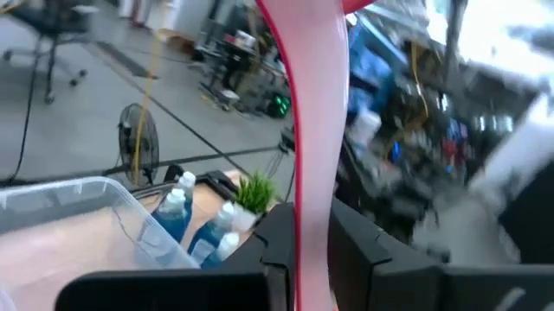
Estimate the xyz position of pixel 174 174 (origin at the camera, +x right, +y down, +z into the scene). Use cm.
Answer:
(-30.0, 4.4, 80.0)

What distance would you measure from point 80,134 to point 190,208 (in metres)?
2.353

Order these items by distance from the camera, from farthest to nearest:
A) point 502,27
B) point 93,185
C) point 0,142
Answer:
point 502,27 > point 0,142 > point 93,185

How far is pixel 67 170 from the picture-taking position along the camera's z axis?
6.252 ft

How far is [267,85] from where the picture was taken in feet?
17.494

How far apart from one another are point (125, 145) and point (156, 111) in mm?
1747

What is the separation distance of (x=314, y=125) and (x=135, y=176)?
6.031 feet

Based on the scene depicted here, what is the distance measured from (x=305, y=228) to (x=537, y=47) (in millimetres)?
4593

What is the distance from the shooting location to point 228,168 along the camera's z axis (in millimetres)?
2934

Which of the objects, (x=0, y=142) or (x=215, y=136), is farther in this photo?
(x=215, y=136)

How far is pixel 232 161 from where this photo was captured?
3112 millimetres

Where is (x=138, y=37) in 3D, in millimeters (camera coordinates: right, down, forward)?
(-2689, -2313, 5291)

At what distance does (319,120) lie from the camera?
0.089m

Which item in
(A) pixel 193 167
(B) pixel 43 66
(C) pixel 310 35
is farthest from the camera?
(B) pixel 43 66

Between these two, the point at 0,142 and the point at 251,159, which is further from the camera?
the point at 251,159

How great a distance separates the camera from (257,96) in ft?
17.499

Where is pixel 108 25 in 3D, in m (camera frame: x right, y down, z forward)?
(-2.951, -2.311, 4.796)

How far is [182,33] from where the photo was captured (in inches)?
212.82

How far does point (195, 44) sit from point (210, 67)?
66.9cm

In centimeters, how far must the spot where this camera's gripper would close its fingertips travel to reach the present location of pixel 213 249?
45.4

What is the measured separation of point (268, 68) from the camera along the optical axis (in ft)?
16.877

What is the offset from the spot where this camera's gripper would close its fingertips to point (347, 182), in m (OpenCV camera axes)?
(0.168, 0.043, 0.624)

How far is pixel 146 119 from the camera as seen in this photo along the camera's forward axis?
1.694m

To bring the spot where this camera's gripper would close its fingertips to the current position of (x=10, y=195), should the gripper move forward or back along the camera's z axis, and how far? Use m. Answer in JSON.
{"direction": "forward", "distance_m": 0.242}

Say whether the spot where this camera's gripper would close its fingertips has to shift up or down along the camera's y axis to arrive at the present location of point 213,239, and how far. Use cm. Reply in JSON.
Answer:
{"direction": "down", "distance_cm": 12.8}

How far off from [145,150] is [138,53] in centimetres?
435.5

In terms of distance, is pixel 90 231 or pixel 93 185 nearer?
pixel 93 185
